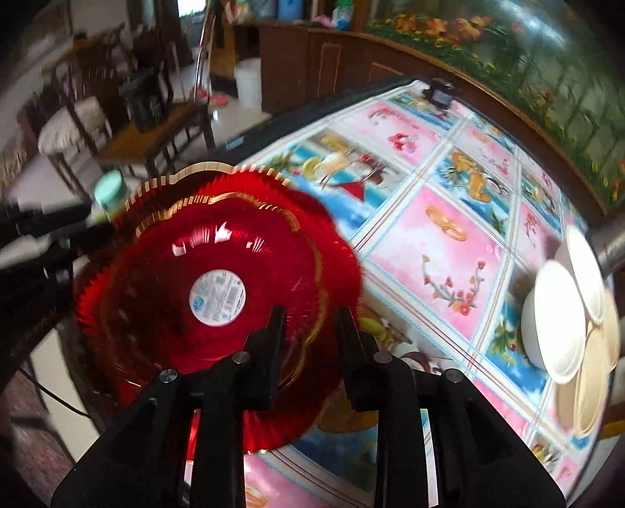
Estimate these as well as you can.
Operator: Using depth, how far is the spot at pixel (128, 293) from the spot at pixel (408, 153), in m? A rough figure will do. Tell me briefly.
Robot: The distance is about 0.35 metres.
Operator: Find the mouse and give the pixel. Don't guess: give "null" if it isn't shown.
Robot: null
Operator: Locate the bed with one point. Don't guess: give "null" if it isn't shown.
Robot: null
